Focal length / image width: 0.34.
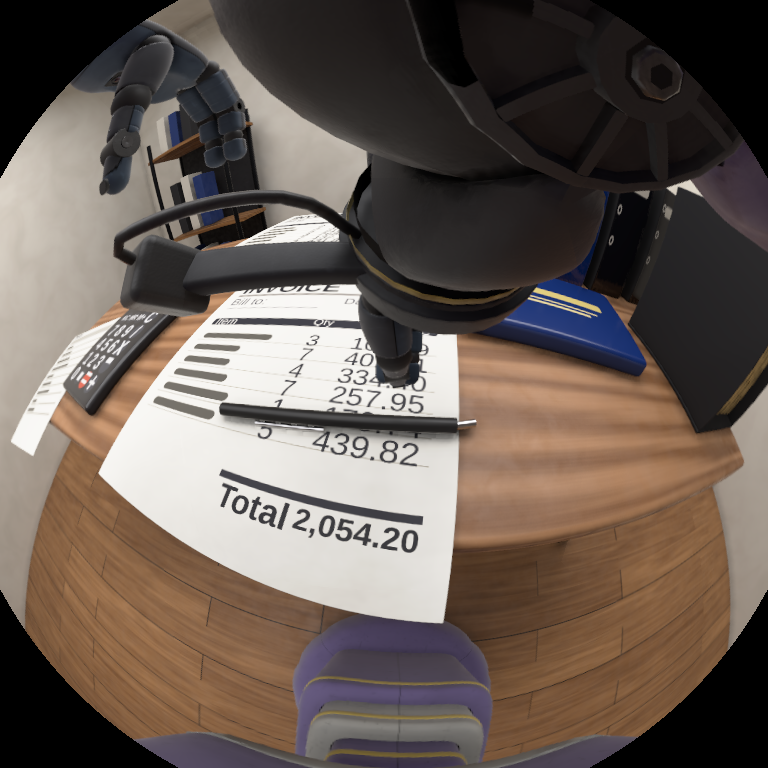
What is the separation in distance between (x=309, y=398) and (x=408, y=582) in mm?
211

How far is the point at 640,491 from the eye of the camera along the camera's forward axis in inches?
7.08

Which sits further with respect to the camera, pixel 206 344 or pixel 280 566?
pixel 206 344

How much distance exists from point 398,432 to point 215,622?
1.090 m

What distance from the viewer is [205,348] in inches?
14.19

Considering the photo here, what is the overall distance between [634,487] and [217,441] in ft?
1.571

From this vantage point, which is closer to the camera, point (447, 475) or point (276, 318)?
point (447, 475)

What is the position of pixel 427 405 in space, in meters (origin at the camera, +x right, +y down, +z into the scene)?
(0.046, 0.023, 0.276)

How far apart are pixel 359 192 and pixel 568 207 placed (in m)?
0.063

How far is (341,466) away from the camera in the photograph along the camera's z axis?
23.1 centimetres

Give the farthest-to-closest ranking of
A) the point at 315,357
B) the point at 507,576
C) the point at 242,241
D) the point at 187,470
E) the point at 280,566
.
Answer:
the point at 242,241 > the point at 507,576 > the point at 315,357 > the point at 187,470 > the point at 280,566

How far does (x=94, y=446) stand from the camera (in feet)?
0.743

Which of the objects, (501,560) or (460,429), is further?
(501,560)

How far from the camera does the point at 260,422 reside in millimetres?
259

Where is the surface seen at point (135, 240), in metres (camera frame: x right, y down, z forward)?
(-2.446, -1.413, 1.462)

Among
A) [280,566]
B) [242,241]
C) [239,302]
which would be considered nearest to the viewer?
[280,566]

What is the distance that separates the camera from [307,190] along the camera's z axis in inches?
64.95

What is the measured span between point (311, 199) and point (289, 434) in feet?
0.791

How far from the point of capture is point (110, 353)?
34.4cm

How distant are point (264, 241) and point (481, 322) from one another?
37.48 inches

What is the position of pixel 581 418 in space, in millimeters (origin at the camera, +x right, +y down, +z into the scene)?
(241, 42, 256)

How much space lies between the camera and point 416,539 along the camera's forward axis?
18.4 centimetres

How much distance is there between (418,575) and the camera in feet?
0.537
